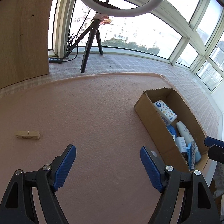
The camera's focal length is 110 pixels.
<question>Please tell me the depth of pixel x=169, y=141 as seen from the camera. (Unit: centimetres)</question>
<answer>19.8 cm</answer>
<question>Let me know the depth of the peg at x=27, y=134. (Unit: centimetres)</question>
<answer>15.7 cm</answer>
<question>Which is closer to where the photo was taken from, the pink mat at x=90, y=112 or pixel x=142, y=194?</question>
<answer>Pixel x=142, y=194</answer>
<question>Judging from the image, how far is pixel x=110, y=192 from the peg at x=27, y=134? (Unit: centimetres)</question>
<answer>19.6 cm</answer>
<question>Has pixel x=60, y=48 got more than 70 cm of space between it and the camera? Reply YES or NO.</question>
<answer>NO</answer>
